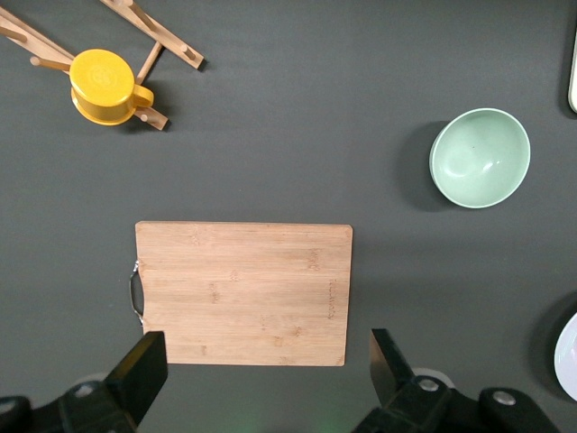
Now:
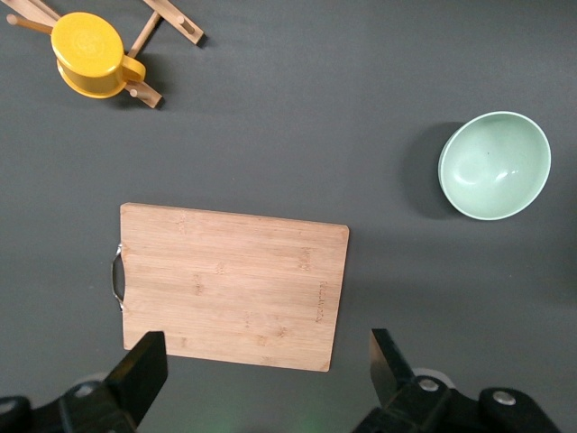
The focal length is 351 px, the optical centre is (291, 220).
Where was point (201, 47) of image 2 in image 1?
[201, 71]
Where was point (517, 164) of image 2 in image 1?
[500, 155]
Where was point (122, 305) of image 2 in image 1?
[142, 319]
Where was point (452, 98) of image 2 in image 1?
[435, 100]
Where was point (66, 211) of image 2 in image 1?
[82, 234]
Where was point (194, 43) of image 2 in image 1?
[195, 68]
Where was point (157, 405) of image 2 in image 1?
[181, 414]
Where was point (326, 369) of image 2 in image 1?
[342, 363]
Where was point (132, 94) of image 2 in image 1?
[143, 119]
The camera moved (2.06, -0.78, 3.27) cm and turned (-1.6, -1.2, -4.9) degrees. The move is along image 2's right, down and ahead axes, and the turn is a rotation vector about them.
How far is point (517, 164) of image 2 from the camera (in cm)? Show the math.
In image 1: (500, 155)
Lens distortion: small
With the camera's turn undone = (500, 155) rotated by (1.6, 1.2, 4.9) degrees = (516, 163)
Parallax in x = 516 − 517 = -1 px, too small to triangulate
Depth ≈ 45.8 cm
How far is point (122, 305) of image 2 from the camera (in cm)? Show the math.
In image 1: (142, 319)
Lens distortion: small
With the camera's turn undone = (142, 319) rotated by (1.6, 1.2, 4.9) degrees = (144, 295)
Parallax in x = 144 − 122 = 22 px
Pixels from centre = 144 − 291 = -147 px
Depth = (focal length × move right − pixels from centre × move ahead) / parallax = (351 × 2.06 − (-147) × 3.27) / 22 = (723.06 − (-480.69)) / 22 = 1203.75 / 22 = 54.7 cm
